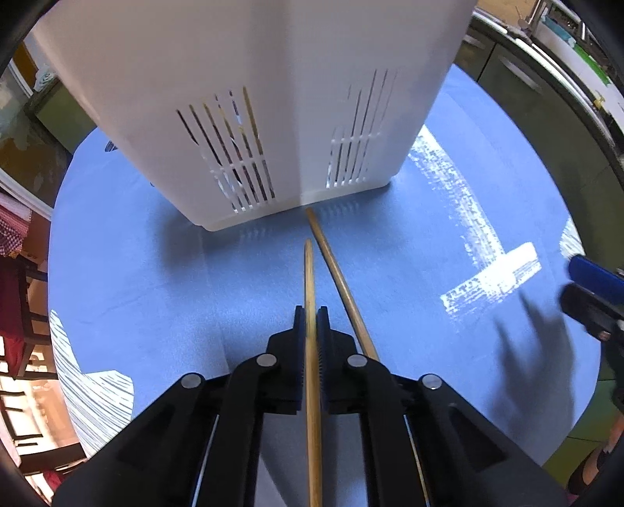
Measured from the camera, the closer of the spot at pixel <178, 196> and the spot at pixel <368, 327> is the spot at pixel <178, 196>.
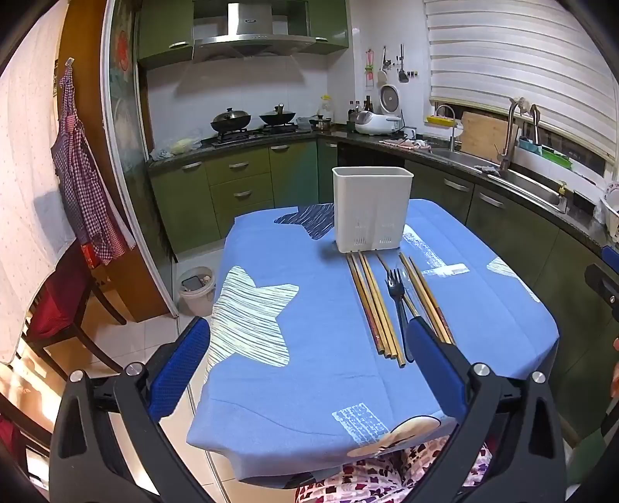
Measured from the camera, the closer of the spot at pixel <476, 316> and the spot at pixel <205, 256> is the spot at pixel <476, 316>.
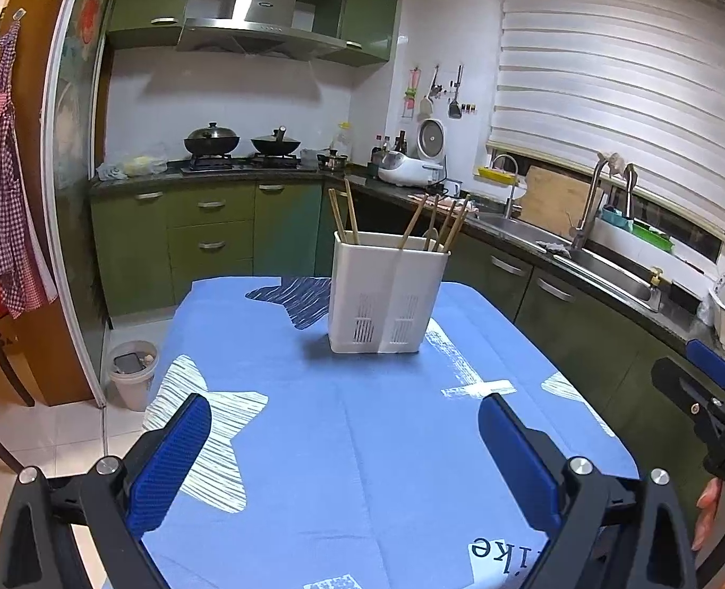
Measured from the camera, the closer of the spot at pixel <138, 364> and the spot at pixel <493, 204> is the spot at pixel <138, 364>.
